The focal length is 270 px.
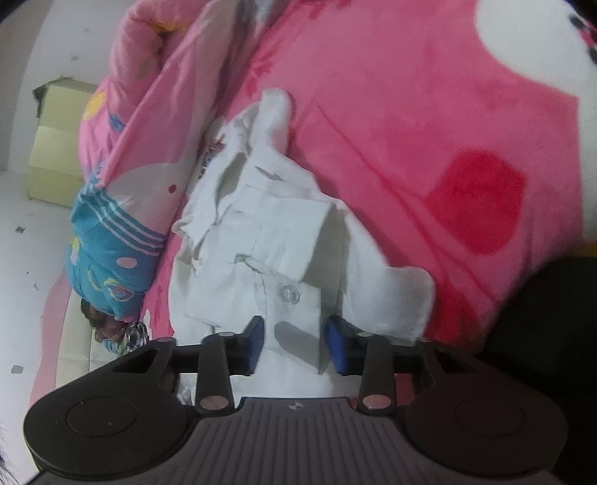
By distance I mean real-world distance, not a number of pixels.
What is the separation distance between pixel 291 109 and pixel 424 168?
171 mm

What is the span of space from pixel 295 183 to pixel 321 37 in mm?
216

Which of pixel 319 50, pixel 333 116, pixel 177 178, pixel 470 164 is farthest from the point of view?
pixel 177 178

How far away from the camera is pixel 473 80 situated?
0.332ft

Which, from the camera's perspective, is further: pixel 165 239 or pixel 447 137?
pixel 165 239

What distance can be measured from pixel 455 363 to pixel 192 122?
53.5cm

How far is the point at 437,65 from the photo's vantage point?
0.394 ft

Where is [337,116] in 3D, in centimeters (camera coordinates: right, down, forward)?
(3.1, -10.5, 18.8)

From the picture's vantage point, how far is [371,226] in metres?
0.140

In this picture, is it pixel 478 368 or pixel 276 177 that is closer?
pixel 478 368

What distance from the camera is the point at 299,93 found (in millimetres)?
247

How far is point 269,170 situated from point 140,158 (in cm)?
39.1

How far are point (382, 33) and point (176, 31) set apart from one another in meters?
0.491

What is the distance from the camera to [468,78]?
4.07 inches

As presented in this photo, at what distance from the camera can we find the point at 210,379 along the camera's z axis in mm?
67

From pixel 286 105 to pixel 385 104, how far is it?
0.127 metres

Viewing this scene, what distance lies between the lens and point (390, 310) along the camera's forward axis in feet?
0.365

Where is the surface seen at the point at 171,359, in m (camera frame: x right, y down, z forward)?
(-0.039, 0.032, 0.077)

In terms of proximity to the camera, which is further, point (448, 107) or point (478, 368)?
point (448, 107)

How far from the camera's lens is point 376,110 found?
15.7cm

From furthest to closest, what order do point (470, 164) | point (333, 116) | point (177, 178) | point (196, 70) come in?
point (177, 178)
point (196, 70)
point (333, 116)
point (470, 164)

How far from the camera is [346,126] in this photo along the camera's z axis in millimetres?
178

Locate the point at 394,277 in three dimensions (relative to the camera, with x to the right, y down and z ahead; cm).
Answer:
(4.0, 0.8, 10.8)
